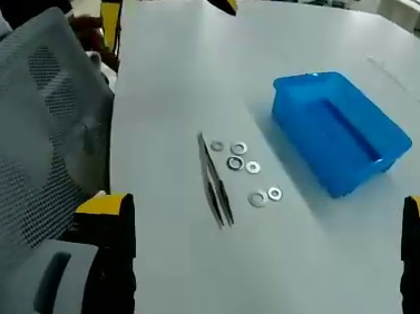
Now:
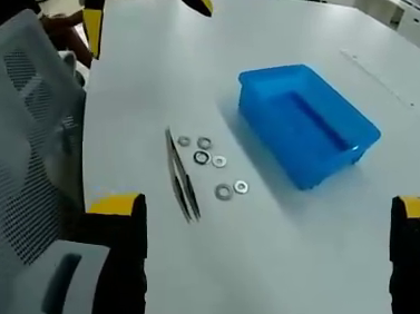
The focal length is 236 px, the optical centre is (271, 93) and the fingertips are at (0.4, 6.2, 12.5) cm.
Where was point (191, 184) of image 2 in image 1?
[225, 190]
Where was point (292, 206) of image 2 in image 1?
[324, 214]
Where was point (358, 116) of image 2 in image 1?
[389, 124]
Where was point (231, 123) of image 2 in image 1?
[264, 129]
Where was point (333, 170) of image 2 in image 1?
[365, 179]
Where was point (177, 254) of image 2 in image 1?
[208, 261]
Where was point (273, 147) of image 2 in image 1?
[306, 154]
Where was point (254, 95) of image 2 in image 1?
[288, 101]
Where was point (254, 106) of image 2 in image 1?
[288, 112]
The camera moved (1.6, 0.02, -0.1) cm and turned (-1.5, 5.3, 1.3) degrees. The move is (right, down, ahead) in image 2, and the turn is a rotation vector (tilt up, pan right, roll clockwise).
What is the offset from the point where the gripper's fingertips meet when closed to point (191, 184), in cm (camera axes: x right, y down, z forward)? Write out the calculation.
Same point in image 1: (225, 190)
Lens distortion: too large to triangulate
Depth ≈ 21.9 cm
Right of the camera ≈ -8.2 cm
Down from the camera ≈ 9.4 cm
Offset = (right, down, depth) − fingertips = (-8.2, 9.4, 21.9) − (0.4, 6.2, 12.5) = (-8.6, 3.2, 9.4) cm
Between the fingers? no
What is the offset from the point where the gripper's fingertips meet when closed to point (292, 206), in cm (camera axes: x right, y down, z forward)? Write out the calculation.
Same point in image 1: (324, 214)
Lens distortion: too large to triangulate
Depth ≈ 22.7 cm
Right of the camera ≈ 2.2 cm
Down from the camera ≈ 12.0 cm
Offset = (right, down, depth) − fingertips = (2.2, 12.0, 22.7) − (0.4, 6.2, 12.5) = (1.8, 5.8, 10.2) cm
Between the fingers? no
